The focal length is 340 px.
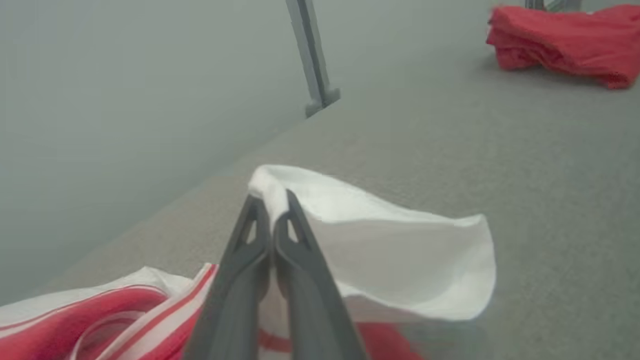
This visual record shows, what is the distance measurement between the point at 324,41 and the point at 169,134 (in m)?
0.406

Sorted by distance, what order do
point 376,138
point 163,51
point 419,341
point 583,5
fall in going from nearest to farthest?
point 419,341
point 376,138
point 163,51
point 583,5

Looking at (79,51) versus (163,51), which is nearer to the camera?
(79,51)

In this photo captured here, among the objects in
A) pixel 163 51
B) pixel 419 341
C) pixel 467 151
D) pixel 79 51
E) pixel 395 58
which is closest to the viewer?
pixel 419 341

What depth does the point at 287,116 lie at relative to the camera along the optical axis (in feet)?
2.556

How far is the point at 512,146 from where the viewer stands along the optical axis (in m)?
0.310

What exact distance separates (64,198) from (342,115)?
1.630 feet

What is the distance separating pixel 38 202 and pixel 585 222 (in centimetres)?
70.2

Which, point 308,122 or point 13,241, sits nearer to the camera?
point 308,122

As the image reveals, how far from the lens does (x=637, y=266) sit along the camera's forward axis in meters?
0.211

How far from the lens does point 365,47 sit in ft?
2.811

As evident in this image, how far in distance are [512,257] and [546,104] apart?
20.3 centimetres

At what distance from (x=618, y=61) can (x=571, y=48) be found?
0.041 meters

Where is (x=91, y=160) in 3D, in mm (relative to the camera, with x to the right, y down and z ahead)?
(-398, -35, 542)

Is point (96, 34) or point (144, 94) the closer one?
point (96, 34)

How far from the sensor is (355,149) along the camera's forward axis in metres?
0.361

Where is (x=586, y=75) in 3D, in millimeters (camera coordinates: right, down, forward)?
(279, -111, 381)

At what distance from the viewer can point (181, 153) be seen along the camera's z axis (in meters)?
0.645

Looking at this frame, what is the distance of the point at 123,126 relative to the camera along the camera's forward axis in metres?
0.558

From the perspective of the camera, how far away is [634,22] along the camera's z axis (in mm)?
352

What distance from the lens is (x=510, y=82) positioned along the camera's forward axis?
0.403 meters

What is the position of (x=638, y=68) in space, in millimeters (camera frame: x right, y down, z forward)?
(299, -105, 341)

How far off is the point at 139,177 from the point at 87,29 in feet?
0.877
